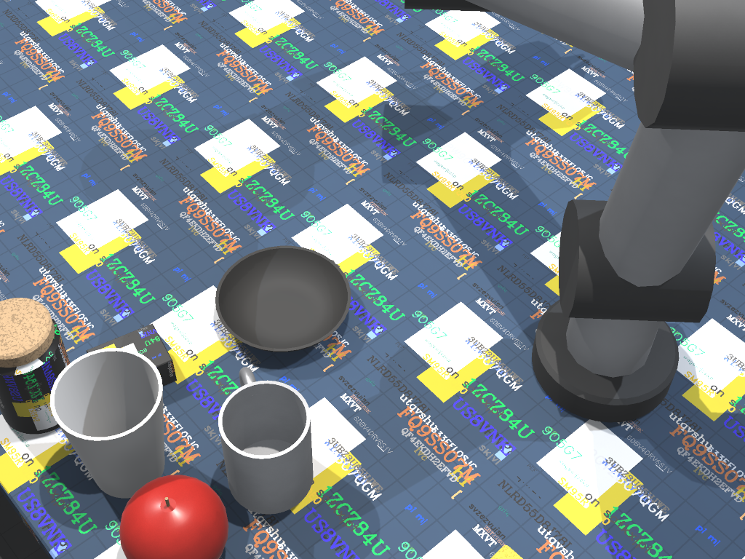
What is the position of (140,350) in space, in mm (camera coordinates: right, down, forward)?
(-203, 62, 951)

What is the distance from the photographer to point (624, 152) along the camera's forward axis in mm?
1169

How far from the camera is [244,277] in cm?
102.8

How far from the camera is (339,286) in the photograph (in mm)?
1018

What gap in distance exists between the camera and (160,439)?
0.863 m

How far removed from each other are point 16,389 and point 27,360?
3.4cm

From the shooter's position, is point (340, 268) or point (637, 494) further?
point (340, 268)

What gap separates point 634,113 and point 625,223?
1.545 feet

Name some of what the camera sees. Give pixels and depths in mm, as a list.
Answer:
- bowl [283, 298]: 1027 mm
- jar [29, 365]: 860 mm

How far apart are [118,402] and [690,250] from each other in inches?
18.46

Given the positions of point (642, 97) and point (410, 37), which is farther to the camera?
point (410, 37)

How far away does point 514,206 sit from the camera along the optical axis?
3.657 ft

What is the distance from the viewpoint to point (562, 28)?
74.0 centimetres

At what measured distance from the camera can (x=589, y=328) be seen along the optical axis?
0.906 meters

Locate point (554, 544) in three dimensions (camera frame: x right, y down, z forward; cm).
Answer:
(14.7, 21.3, 87.5)

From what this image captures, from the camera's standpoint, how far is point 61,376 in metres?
0.837

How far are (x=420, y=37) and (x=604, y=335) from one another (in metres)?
0.530
